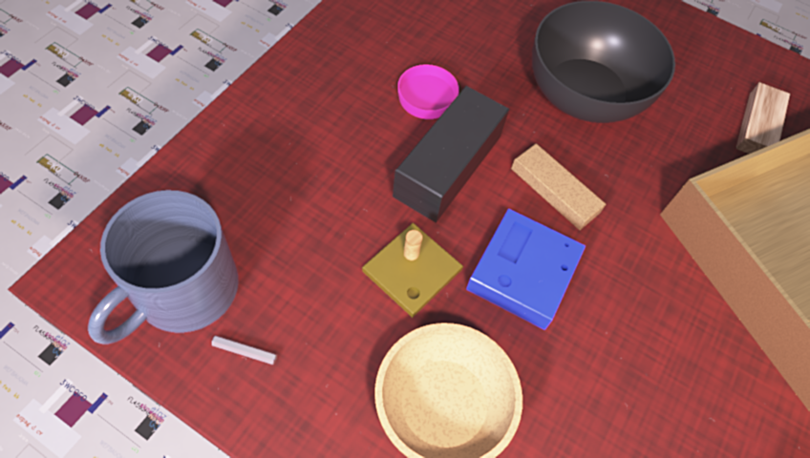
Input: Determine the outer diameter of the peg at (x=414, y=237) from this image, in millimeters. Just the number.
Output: 13
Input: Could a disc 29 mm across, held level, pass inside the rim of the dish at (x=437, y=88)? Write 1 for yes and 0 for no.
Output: 1
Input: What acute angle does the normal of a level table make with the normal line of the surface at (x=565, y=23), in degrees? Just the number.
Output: 75
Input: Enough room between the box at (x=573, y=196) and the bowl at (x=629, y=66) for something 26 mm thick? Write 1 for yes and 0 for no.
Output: 1
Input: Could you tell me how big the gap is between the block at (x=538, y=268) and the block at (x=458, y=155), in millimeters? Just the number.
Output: 49
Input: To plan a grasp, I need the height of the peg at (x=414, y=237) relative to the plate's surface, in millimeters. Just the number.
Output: 28
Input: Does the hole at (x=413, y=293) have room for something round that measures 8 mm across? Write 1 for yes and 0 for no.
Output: 1
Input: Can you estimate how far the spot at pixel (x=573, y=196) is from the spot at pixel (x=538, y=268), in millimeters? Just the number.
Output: 88
